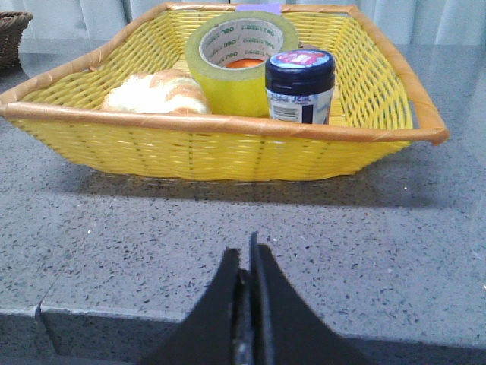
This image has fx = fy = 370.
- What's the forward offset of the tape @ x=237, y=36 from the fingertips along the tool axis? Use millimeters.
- 326 millimeters
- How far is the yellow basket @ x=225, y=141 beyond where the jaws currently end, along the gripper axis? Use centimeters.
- 12.6 centimeters
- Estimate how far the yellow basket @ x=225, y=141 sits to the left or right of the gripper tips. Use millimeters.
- 14 millimeters left
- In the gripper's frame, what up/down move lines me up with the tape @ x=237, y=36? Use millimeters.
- 68 millimeters up
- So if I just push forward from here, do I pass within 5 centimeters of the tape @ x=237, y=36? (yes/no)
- no
